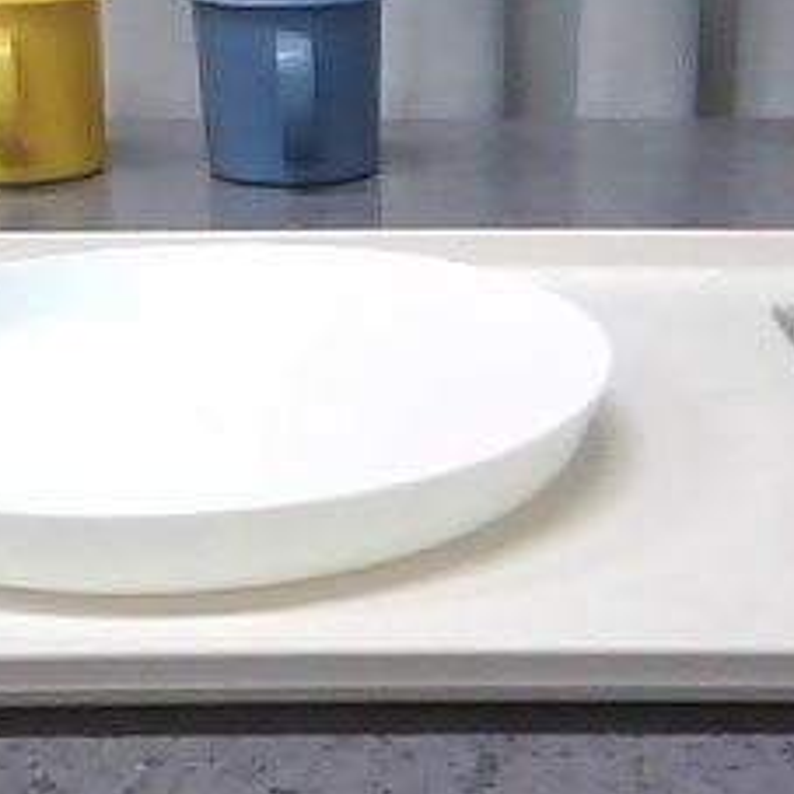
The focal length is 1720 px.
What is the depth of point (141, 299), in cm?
45.0
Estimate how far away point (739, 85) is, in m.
0.798
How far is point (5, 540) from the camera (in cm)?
29.3
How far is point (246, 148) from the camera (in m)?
0.632
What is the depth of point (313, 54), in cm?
61.0
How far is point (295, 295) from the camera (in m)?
0.454
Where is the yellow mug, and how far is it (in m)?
(8, 64), 0.606 m
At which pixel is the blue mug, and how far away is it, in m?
(292, 61), 0.605 m
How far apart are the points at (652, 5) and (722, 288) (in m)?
0.297
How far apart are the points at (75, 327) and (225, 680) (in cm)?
20.6
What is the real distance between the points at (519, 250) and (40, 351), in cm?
14.6
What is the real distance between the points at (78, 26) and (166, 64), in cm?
14.1
